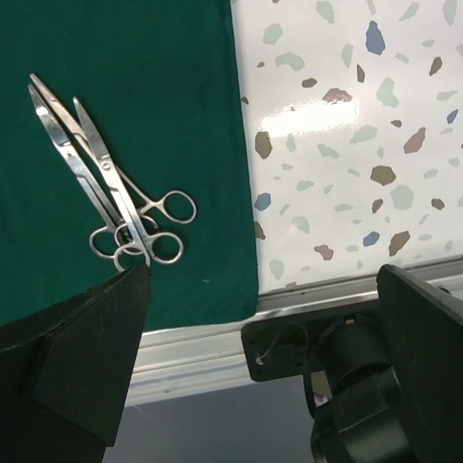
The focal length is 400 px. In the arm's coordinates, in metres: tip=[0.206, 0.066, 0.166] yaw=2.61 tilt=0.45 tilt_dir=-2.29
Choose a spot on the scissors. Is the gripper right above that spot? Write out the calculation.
Scissors: at (59, 109)
Where the gripper would land: (246, 161)
Gap right in the picture ≈ -0.123 m
Gap up in the picture ≈ 0.040 m
Picture right, in the arm's axes = (cos(yaw), sin(yaw)) = (cos(2.61), sin(2.61)) = (-0.862, 0.507)
Picture up, in the arm's axes = (-sin(yaw), cos(yaw)) = (-0.507, -0.862)
Move = gap right × picture right + gap up × picture up = -0.123 × (-0.862, 0.507) + 0.040 × (-0.507, -0.862) = (0.086, -0.097) m
New position = tip + move = (0.206, 0.066) + (0.086, -0.097) = (0.292, -0.031) m
Distance to move = √(0.086² + (-0.097)²) = 0.130 m
Lined up (within 0.02 m)? 0.130 ≥ 0.02, so no
